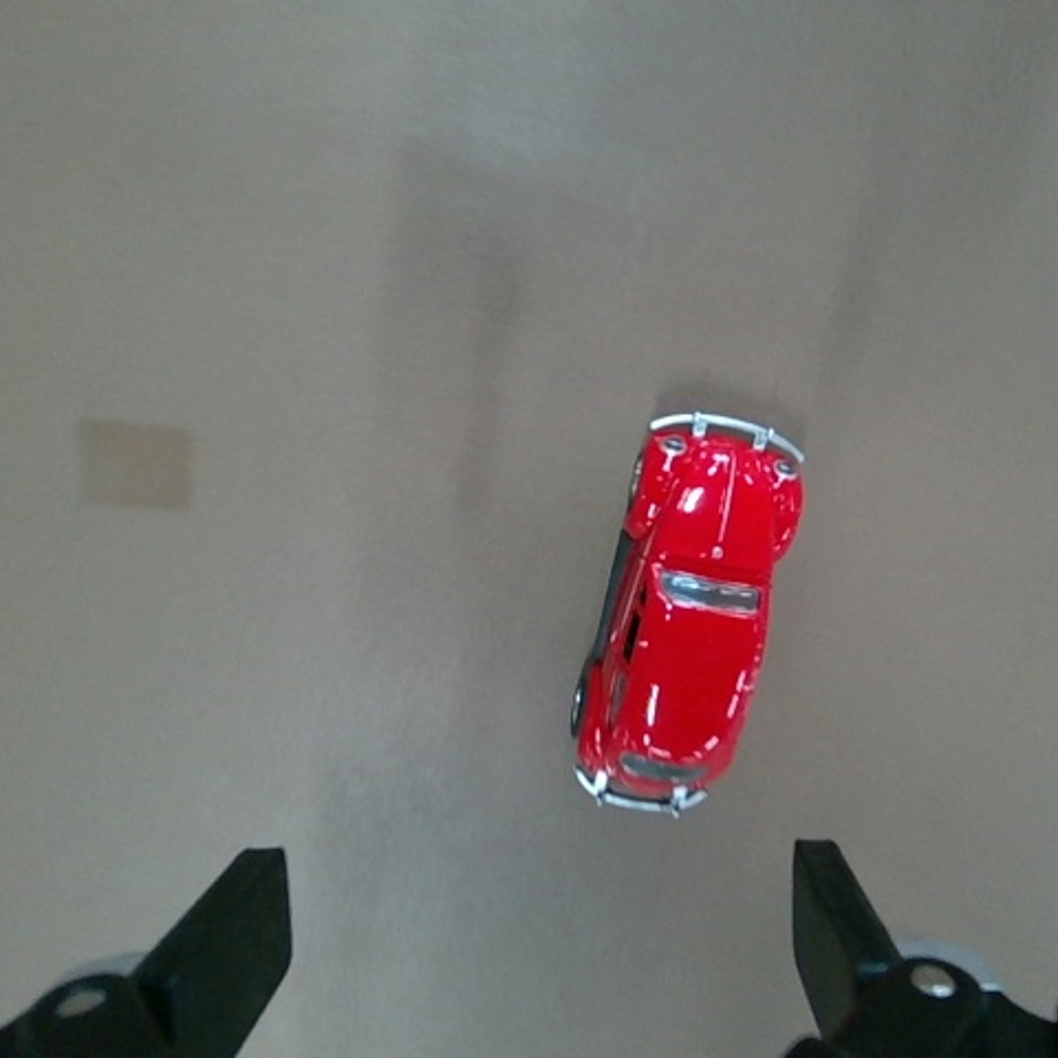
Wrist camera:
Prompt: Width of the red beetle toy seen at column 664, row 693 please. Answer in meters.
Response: 0.046 m

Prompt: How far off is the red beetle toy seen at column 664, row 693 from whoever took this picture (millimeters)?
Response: 223 mm

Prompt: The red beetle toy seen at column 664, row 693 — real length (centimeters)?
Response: 11.8 cm

